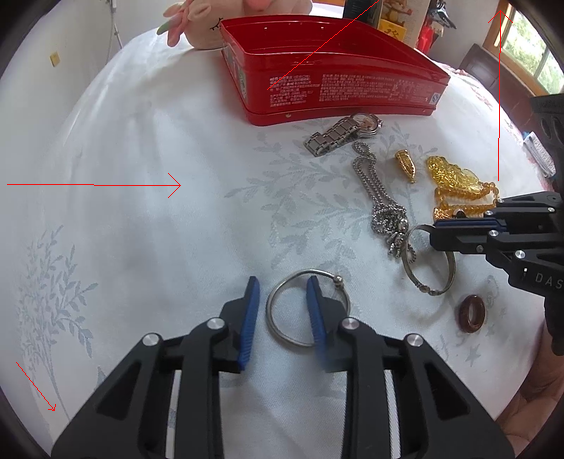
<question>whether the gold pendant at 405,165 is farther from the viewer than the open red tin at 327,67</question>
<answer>Yes.</answer>
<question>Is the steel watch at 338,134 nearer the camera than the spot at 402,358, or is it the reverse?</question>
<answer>The closer one is the spot at 402,358.</answer>
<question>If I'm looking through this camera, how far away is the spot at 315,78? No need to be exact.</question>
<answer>About 14 cm from the camera.</answer>
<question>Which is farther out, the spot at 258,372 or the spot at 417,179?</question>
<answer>The spot at 417,179, by depth.</answer>
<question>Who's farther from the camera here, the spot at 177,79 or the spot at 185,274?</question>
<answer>The spot at 177,79 is more distant.</answer>
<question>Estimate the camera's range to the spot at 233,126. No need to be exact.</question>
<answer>The camera is 17 cm from the spot at 233,126.</answer>
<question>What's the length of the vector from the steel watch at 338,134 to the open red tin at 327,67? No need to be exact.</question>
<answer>About 6 cm, straight-line.</answer>
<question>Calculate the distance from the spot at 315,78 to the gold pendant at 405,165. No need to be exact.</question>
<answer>About 10 cm, straight-line.</answer>
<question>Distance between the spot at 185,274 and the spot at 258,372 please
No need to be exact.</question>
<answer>7 cm or so.</answer>
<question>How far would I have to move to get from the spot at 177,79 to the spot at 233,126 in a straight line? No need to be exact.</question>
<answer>Roughly 17 cm.</answer>
